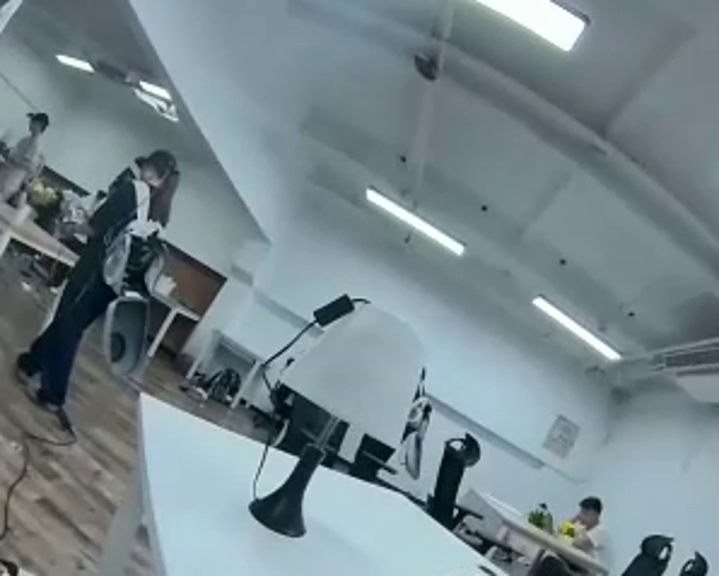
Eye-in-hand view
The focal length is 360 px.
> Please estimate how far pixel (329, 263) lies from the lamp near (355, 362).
4.93 meters.
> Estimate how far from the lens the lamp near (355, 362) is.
0.52 meters.
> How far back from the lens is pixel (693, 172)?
2.13 meters.
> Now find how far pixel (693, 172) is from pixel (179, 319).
6.25 meters.
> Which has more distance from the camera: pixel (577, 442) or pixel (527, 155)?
Pixel (577, 442).
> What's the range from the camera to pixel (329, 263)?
5.41 meters.
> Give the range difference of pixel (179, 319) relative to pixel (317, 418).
3.56 meters.
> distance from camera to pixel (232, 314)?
5.35 meters.
